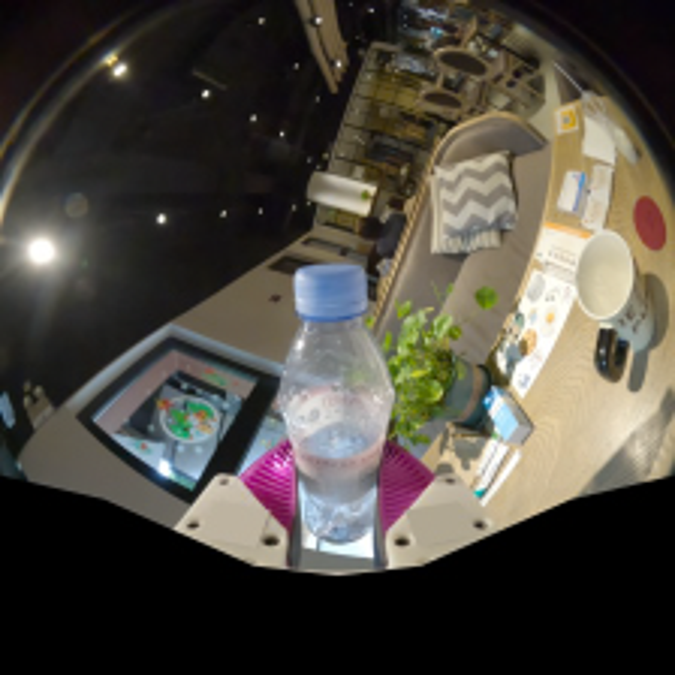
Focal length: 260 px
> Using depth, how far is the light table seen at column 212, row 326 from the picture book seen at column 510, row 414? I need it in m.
I'd say 2.19 meters.
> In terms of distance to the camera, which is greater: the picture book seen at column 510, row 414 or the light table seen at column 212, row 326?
The light table is the farther one.
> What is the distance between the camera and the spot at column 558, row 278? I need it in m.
0.32 meters from the camera.
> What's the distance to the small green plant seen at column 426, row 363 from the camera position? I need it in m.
0.43 meters, roughly.
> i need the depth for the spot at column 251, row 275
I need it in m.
Somewhere near 3.30 meters.
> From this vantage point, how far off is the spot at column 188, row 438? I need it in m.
Around 1.20 meters.
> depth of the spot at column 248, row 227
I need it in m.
About 3.70 meters.
